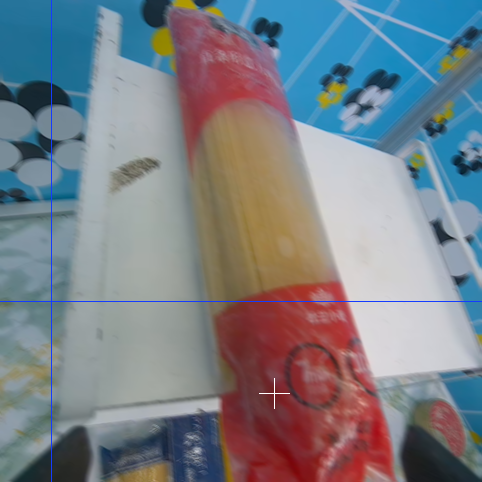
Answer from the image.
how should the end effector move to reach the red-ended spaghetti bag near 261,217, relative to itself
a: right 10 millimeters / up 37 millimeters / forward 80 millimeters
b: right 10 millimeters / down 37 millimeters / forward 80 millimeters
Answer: a
